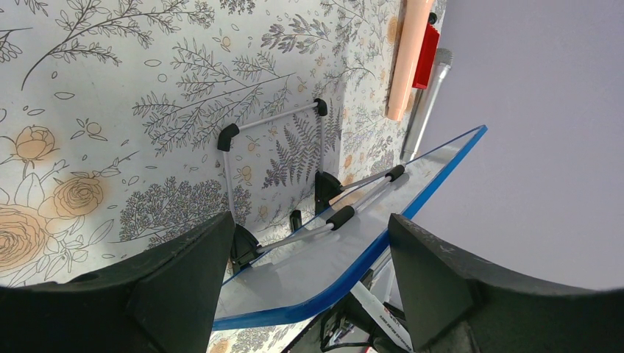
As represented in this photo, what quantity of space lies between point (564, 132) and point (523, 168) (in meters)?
0.101

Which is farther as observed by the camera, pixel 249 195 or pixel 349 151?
pixel 349 151

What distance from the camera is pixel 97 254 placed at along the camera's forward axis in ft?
0.707

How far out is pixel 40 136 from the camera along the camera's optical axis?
0.172 metres

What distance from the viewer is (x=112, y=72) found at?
0.191 meters

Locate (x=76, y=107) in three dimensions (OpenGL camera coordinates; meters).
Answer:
(-0.138, 0.042, -0.182)

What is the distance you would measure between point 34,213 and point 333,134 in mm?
320

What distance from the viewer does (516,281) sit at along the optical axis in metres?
0.071

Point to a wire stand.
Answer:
[297,110]

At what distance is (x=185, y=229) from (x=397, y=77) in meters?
0.404

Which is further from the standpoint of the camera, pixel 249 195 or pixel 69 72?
pixel 249 195

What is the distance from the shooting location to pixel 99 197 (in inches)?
8.13

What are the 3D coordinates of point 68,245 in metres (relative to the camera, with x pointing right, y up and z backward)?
(-0.156, -0.042, -0.199)

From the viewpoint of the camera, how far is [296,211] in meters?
0.403

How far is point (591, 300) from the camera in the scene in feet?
0.142

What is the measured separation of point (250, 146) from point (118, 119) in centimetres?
12.3

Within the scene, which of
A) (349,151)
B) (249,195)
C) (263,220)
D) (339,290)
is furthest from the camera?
(349,151)

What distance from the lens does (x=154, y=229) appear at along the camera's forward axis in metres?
0.247
